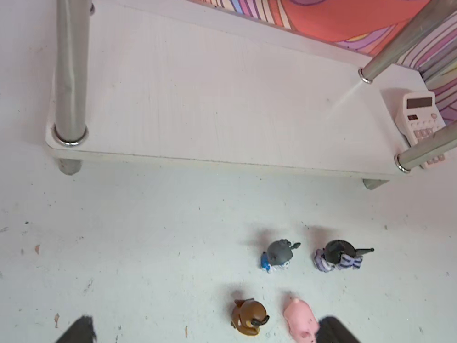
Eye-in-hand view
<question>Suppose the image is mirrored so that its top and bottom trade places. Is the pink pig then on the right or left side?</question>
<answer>Right</answer>
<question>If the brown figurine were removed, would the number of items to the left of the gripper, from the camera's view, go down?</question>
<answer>No</answer>
